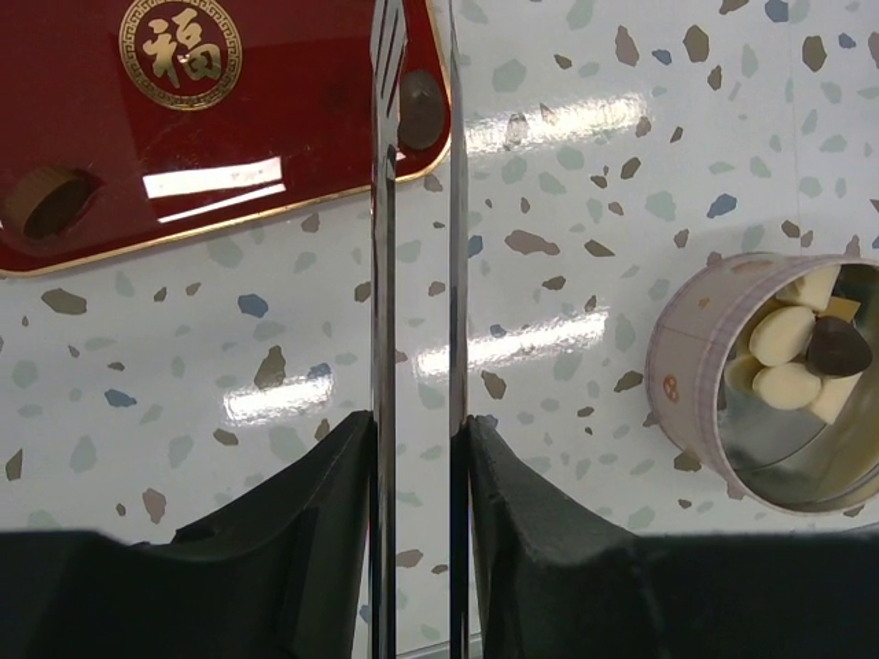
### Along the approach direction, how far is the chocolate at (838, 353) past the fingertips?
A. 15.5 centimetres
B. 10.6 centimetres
B. 10.6 centimetres

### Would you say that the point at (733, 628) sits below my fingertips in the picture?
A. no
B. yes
B. yes

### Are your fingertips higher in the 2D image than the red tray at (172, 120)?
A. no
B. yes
A. no

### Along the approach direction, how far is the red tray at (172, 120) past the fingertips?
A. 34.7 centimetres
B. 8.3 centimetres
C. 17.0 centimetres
C. 17.0 centimetres

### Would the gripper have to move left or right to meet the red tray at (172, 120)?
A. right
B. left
B. left

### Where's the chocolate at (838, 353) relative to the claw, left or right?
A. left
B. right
B. right

